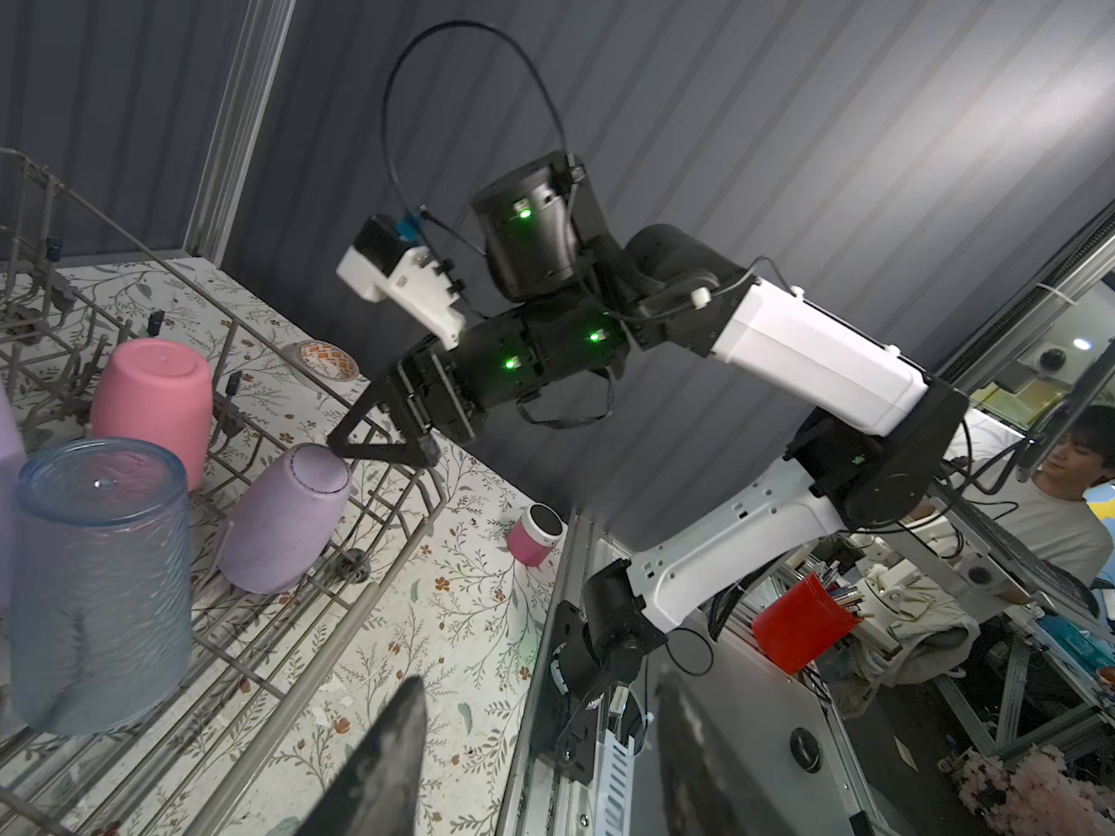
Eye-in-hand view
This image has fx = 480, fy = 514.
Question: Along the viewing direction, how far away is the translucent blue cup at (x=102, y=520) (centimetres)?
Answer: Approx. 22.2cm

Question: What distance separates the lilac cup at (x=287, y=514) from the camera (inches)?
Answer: Approx. 13.8in

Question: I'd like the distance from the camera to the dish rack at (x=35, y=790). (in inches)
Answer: Approx. 10.8in

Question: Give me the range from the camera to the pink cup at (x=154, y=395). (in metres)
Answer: Approx. 0.341m

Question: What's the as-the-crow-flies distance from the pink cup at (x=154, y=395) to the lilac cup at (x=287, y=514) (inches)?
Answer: Approx. 4.8in

